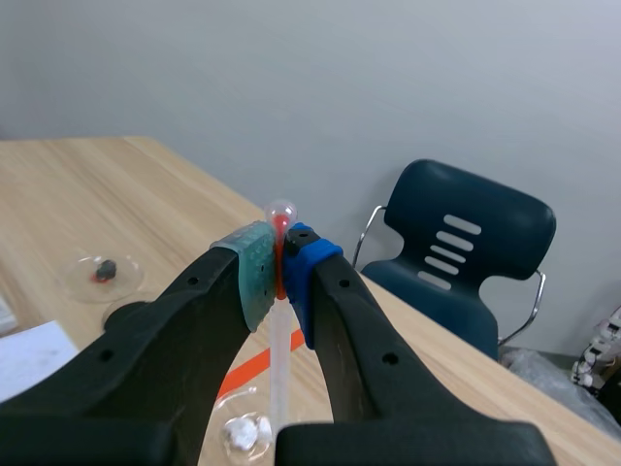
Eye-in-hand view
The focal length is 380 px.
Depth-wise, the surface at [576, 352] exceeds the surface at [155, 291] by 99.2 cm.
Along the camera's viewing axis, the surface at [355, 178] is 116.4 cm out.
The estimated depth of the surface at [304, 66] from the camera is 101.6 cm.
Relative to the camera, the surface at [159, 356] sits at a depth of 6.8 cm.
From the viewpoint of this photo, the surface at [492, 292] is 119.0 cm away.
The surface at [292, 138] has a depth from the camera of 111.6 cm.
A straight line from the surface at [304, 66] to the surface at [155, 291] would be 77.3 cm long.
